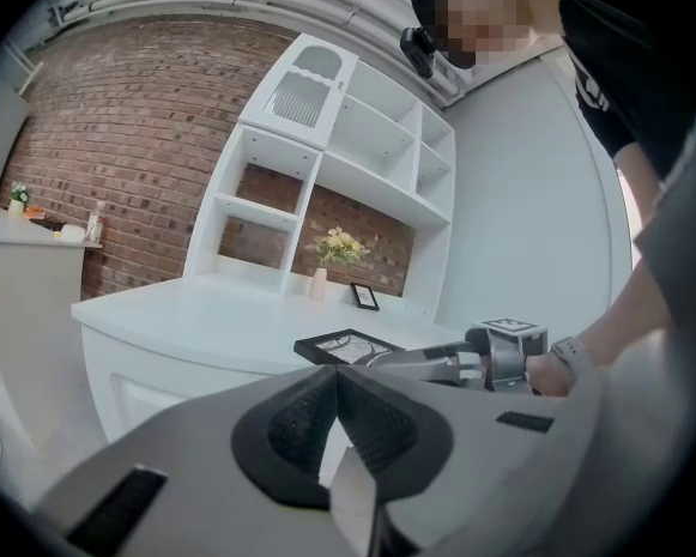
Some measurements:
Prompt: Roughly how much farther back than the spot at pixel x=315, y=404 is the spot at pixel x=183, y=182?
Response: Around 18.3 inches deeper.

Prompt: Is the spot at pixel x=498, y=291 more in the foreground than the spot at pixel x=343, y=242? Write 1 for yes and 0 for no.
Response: 0

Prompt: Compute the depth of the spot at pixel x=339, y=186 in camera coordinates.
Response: About 29.2 inches.

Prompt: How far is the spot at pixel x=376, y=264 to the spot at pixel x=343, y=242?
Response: It comes to 14.9 inches.

